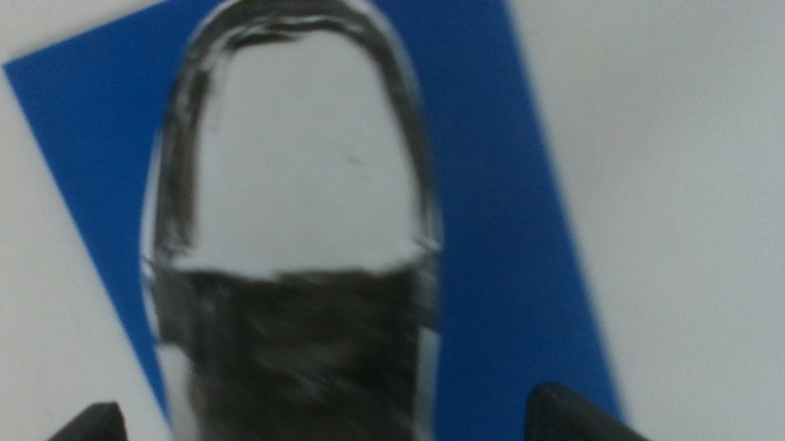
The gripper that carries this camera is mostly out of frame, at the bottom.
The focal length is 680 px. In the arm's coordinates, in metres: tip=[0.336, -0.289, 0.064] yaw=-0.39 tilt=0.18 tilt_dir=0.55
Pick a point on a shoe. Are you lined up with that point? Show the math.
Shoe: at (284, 225)
Going straight down, the gripper lands at: (344, 436)
Error right in the image ≈ -0.009 m
Error up in the image ≈ 0.040 m
Image right, in the arm's axes = (cos(yaw), sin(yaw)) = (cos(-0.39), sin(-0.39)) = (0.925, -0.380)
Image up, in the arm's axes = (-sin(yaw), cos(yaw)) = (0.380, 0.925)
Move = error right · image right + error up · image up = -0.009 · (0.925, -0.380) + 0.040 · (0.380, 0.925) = (0.007, 0.040) m
New position = tip + move = (0.336, -0.289) + (0.007, 0.040) = (0.343, -0.249) m
Length of the move = √(0.007² + 0.040²) = 0.041 m
Lined up (within 0.02 m)? 0.041 ≥ 0.02, so no
